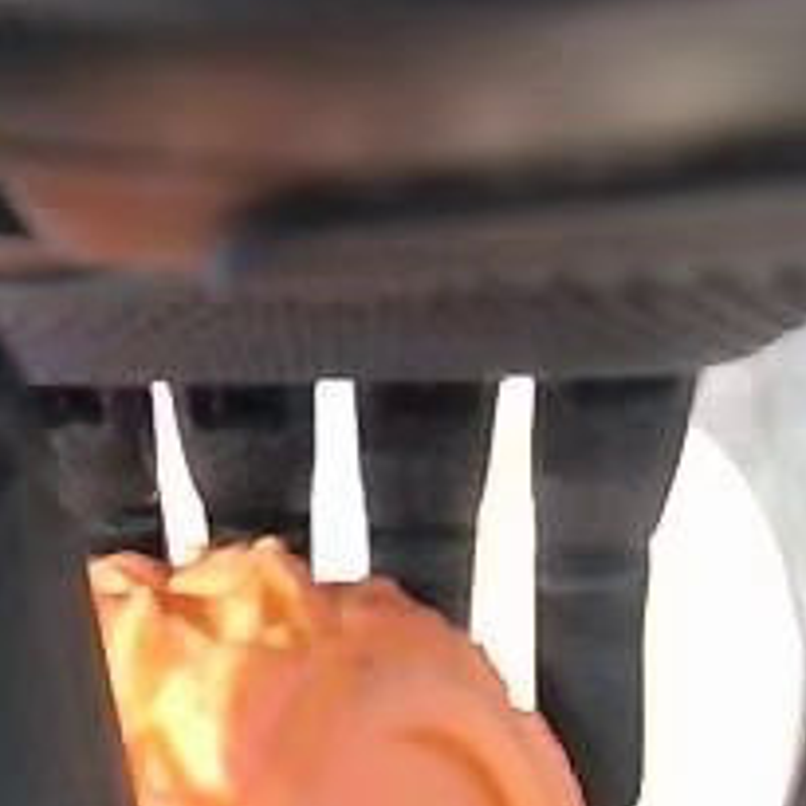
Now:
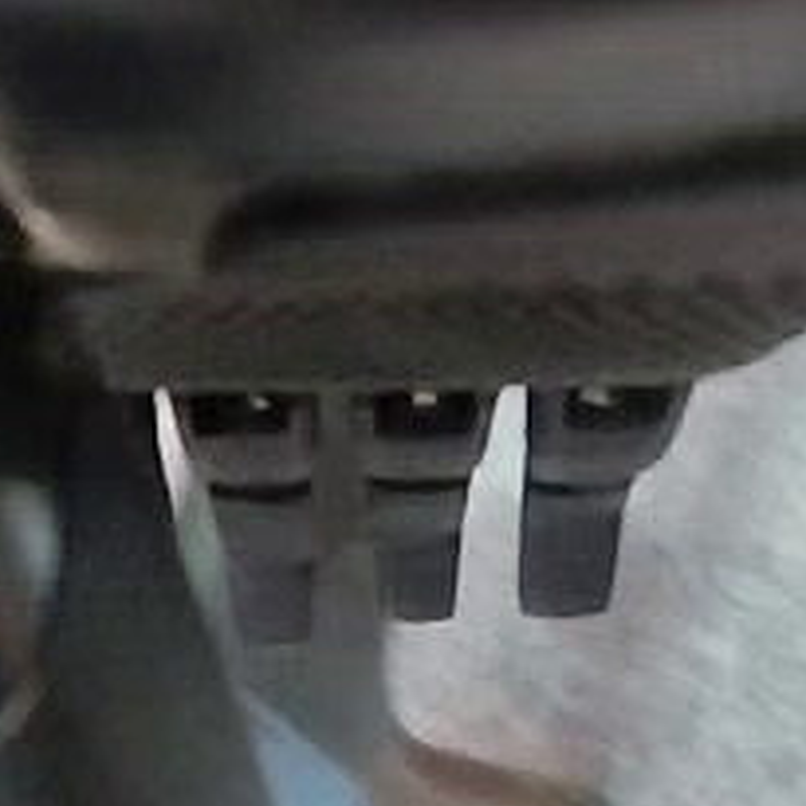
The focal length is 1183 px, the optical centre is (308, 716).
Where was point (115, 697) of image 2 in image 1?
on the gripper
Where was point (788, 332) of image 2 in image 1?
on the gripper
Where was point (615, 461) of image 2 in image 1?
on the gripper
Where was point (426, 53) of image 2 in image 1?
on the gripper
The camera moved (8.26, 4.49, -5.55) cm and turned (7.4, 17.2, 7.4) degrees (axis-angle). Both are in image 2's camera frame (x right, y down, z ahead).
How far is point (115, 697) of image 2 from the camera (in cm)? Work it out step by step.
Same point in image 1: it moves with the camera, so can't triangulate
Depth ≈ 6.1 cm
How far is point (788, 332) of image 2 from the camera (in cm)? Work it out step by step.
Same point in image 1: it moves with the camera, so can't triangulate
Depth ≈ 6.6 cm
